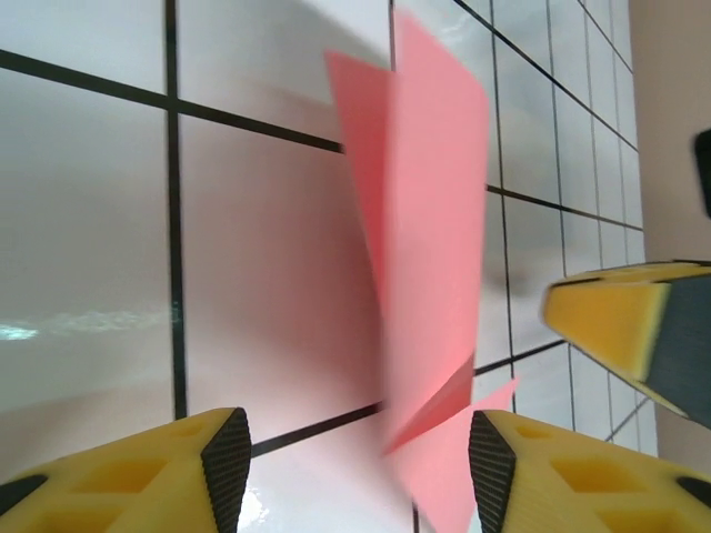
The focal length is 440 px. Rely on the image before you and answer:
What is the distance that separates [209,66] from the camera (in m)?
0.128

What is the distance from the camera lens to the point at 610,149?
45.5cm

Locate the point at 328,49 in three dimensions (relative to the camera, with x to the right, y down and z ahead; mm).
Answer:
(-9, -82, 164)

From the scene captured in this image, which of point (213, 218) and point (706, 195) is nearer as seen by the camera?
point (213, 218)

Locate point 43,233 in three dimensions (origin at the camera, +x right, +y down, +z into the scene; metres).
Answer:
(-0.069, -0.008, 0.097)

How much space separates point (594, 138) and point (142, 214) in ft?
1.412

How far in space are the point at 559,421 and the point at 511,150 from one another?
192 mm

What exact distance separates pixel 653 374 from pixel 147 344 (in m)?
0.162

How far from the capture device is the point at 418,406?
18.9 centimetres

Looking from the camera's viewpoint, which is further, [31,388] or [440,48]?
[440,48]

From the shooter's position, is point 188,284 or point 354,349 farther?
point 354,349

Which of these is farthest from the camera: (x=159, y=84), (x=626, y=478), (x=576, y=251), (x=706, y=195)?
(x=576, y=251)

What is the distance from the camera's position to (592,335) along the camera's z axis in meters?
0.161

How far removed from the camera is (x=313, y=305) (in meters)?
0.152

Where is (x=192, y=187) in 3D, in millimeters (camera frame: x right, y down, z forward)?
(-45, -23, 122)

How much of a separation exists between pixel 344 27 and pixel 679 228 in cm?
57.9

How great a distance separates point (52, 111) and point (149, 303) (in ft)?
0.162

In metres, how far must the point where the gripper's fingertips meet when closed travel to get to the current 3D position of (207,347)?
0.053

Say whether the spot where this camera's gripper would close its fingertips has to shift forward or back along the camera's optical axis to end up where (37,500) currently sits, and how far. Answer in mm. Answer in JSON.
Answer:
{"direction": "back", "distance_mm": 35}

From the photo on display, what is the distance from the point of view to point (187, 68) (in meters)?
0.123

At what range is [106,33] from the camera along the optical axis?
0.108 meters

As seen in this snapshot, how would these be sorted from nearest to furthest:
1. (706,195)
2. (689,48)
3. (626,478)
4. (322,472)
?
(626,478) < (322,472) < (706,195) < (689,48)

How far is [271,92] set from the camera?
14.4 cm

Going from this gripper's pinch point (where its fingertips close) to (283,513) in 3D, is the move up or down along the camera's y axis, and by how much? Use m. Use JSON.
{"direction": "down", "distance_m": 0.043}

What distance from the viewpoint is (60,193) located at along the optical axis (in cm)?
9.9

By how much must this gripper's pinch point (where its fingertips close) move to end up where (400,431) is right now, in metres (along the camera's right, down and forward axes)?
(0.018, 0.033, 0.087)

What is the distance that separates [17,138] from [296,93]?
0.084 meters
